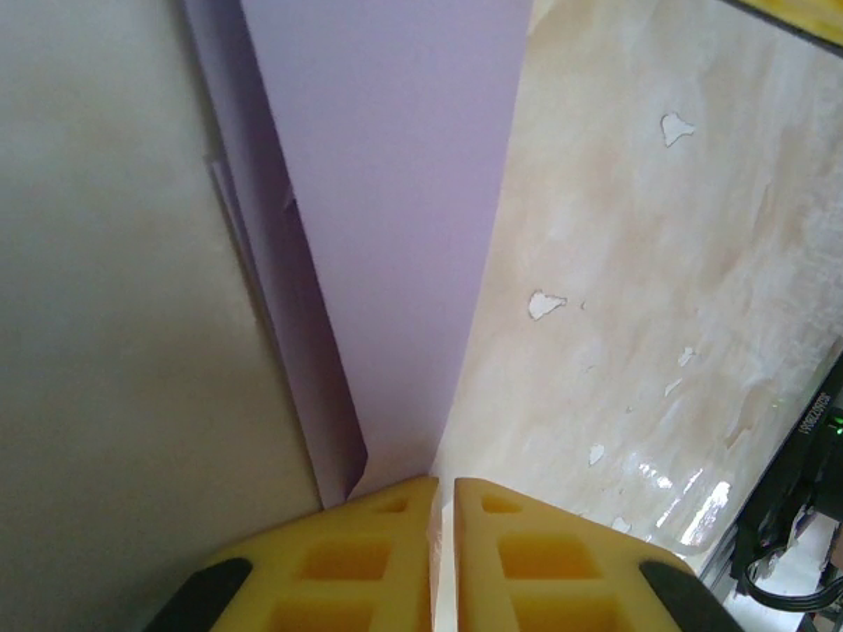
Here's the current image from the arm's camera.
I can touch the paper at pixel (392, 174) with my fingertips by moving 0.3 in left, 2.2 in up and 0.0 in forward.
